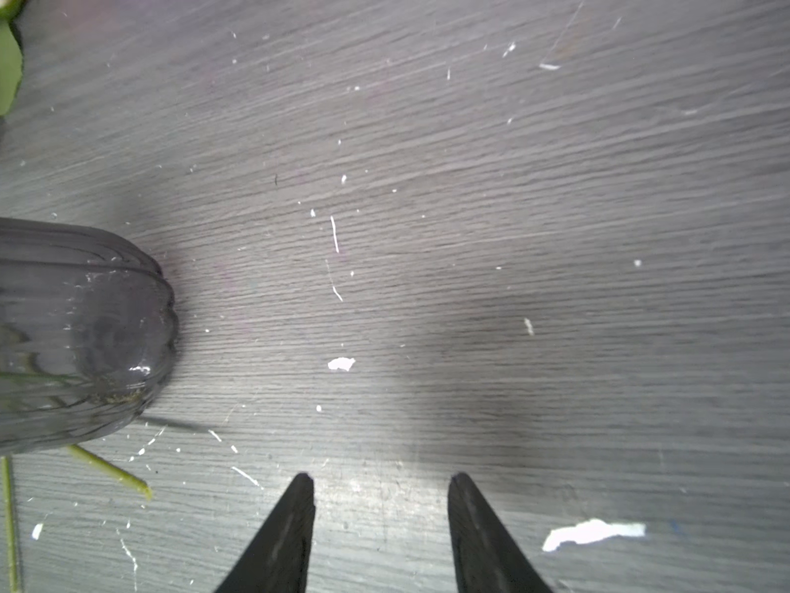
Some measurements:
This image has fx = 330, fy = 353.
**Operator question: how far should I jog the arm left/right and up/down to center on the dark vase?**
left: 5.3 inches, then up: 0.8 inches

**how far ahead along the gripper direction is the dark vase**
2.2 inches

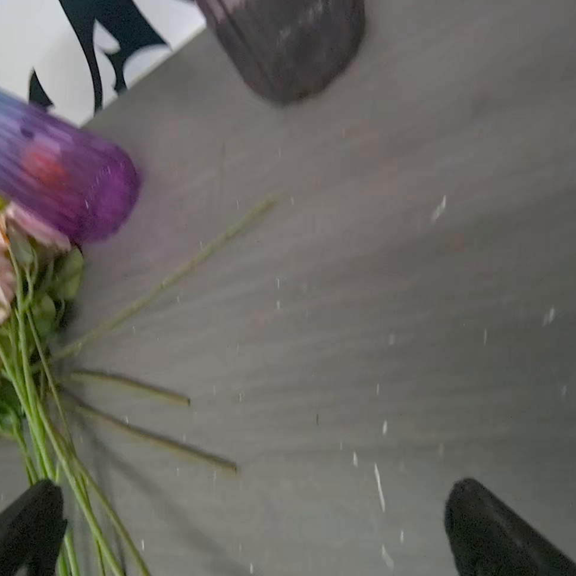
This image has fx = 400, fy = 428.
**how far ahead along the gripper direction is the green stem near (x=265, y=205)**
9.3 inches

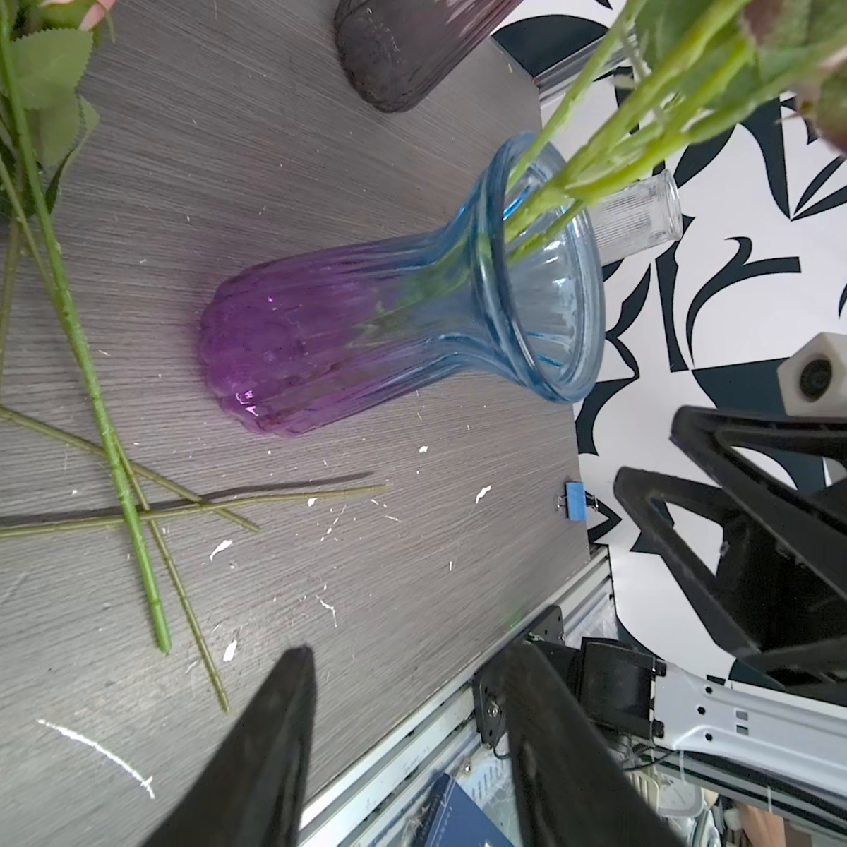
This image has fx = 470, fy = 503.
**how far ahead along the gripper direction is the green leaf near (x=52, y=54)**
8.5 inches

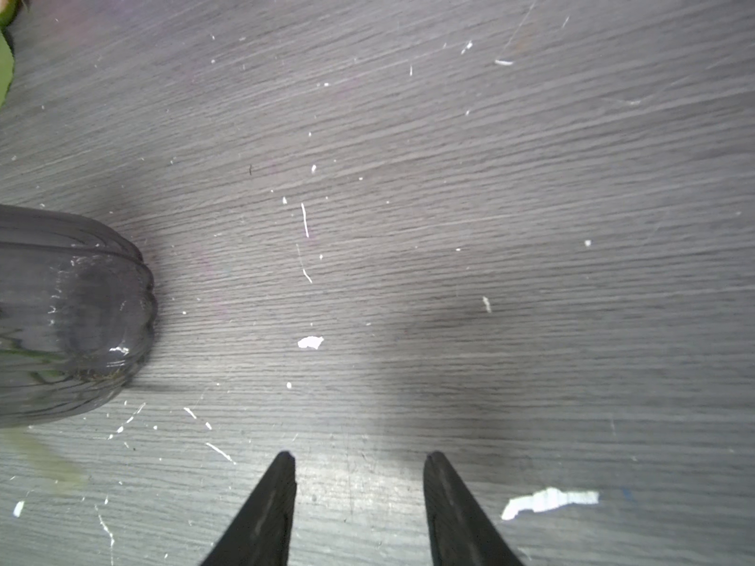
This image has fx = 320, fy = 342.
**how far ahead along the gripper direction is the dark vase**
2.4 inches

